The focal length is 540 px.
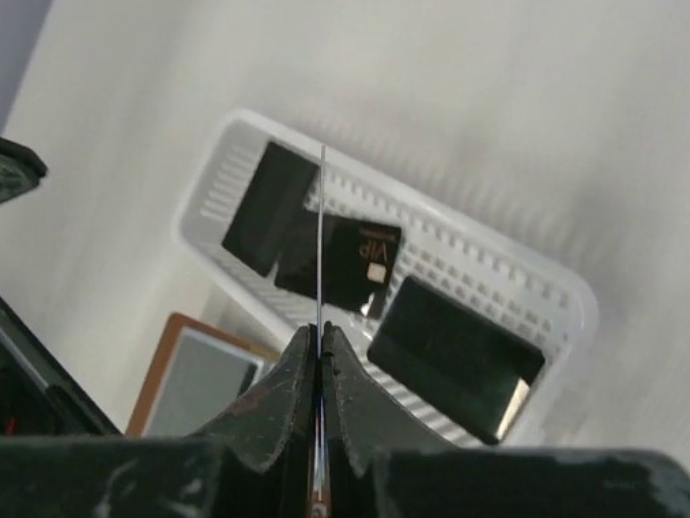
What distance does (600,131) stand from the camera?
0.881 feet

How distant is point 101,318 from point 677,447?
431mm

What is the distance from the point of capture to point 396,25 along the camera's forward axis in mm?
349

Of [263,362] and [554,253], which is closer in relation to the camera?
[554,253]

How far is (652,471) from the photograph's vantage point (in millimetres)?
33

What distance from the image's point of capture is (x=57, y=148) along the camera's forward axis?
1.842 ft

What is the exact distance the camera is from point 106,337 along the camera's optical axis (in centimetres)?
45.7

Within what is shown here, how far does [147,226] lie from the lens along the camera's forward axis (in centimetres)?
45.3

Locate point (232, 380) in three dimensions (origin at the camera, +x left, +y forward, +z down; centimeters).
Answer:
(7.4, 34.7, 7.9)

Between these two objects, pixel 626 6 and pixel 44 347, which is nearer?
pixel 626 6

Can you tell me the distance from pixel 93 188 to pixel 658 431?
19.39 inches

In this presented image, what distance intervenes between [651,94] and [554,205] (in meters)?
0.068

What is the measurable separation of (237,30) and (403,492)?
46.0 centimetres

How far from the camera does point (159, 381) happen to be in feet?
1.149

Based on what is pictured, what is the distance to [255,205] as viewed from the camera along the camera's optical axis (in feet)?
1.244

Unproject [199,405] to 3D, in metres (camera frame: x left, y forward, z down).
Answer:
(0.096, 0.347, 0.097)

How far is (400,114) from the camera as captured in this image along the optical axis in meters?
0.334

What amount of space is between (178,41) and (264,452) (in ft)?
1.591

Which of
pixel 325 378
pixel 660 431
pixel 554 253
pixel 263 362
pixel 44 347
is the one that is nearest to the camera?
pixel 325 378

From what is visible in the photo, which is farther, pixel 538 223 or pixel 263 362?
pixel 263 362

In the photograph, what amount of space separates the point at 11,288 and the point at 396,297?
1.537 ft

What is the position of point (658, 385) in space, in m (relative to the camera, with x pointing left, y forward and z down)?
(-0.139, 0.236, 0.056)

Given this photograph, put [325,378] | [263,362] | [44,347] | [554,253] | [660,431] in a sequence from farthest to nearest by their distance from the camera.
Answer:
[44,347] → [263,362] → [554,253] → [660,431] → [325,378]
